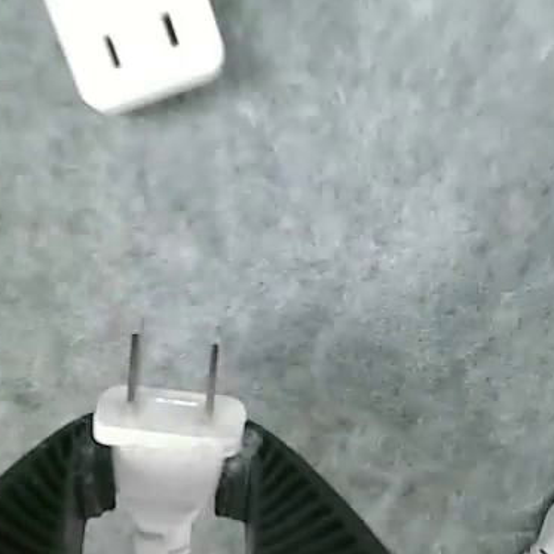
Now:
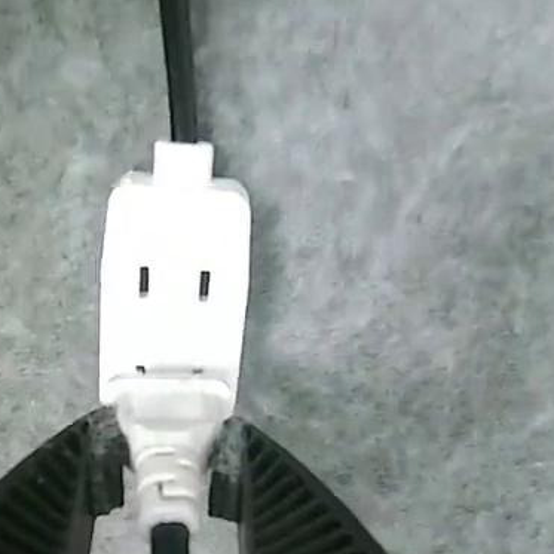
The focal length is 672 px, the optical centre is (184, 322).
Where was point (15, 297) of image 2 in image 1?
out of view
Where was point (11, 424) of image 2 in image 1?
[5, 214]
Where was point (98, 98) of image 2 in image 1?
out of view
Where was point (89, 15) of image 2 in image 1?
out of view
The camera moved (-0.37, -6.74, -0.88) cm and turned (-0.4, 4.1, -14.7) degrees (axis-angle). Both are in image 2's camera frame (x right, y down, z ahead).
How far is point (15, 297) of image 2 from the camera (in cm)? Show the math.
In image 1: out of view, so can't triangulate
Estimated depth ~ 16.3 cm
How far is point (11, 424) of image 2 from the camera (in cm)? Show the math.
In image 1: (5, 214)
Lens distortion: small
Without the rotation = (5, 214) rotated by (0.4, -4.1, 14.7) degrees = (-12, 158)
Disparity in y = 158 - 424 = -266 px
Pixels from centre = 158 - 322 = -164 px
Depth = (focal length * move down - pixels from centre * move ahead) / disparity = (672 * (-6.74) - (-164) * (-0.88)) / (-266) = (-4529.28 - 144.32) / (-266) = -4673.6 / (-266) = 17.6 cm
